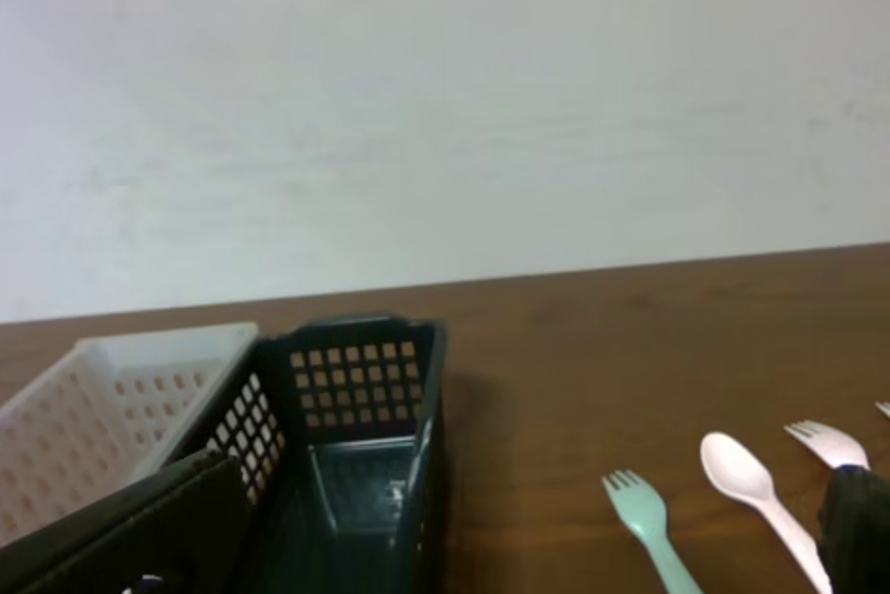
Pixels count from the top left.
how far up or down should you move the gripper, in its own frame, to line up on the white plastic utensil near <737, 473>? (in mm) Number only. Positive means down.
178
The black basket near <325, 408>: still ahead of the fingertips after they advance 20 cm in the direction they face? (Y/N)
Y.
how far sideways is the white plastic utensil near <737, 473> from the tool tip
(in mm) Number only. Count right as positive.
120
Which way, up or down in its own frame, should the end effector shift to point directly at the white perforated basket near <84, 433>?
down
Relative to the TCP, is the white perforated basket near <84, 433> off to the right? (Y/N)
N.
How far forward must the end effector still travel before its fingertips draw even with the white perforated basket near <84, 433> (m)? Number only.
0.228
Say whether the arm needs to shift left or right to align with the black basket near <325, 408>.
left
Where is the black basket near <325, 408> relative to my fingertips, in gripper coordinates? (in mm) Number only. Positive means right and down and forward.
-134, 172, 259
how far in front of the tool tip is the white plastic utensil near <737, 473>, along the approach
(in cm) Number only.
20.8
